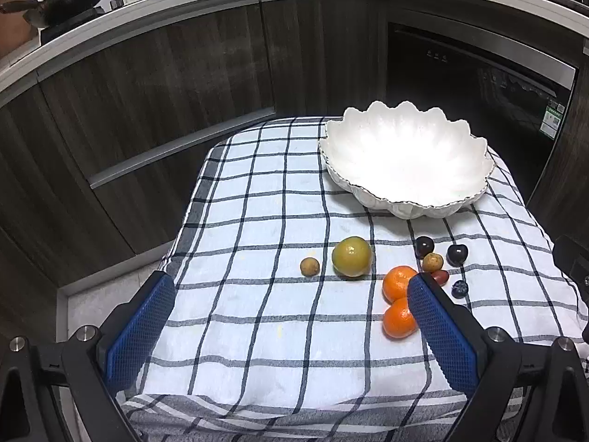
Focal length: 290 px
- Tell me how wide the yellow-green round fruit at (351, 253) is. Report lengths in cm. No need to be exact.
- ~5 cm
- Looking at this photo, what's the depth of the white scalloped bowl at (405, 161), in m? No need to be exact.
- ~0.48 m
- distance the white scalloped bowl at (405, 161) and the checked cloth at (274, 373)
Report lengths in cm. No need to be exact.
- ~40 cm
